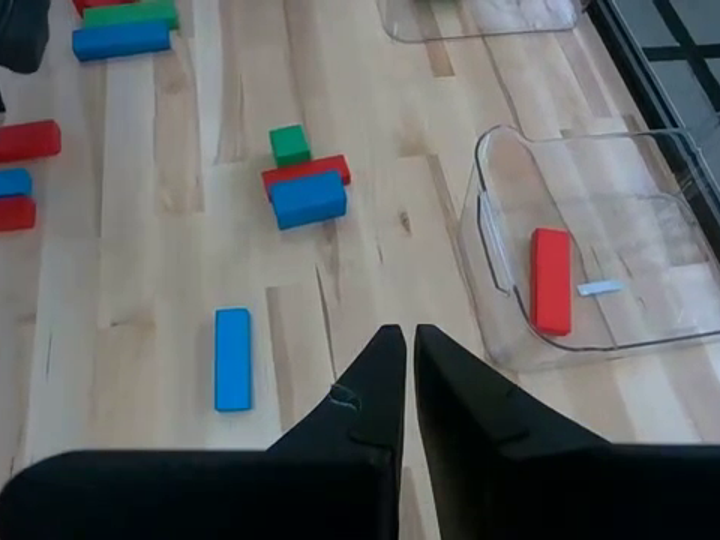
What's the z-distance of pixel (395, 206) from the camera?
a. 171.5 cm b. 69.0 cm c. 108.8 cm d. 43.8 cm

d. 43.8 cm

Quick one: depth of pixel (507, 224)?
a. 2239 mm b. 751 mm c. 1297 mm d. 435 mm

d. 435 mm

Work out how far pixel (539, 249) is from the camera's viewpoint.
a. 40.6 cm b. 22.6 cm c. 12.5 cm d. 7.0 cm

a. 40.6 cm

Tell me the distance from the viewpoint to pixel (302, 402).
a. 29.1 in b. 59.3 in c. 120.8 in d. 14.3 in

d. 14.3 in

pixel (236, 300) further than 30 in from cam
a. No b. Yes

a. No

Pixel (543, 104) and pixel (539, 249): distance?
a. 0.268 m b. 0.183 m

b. 0.183 m

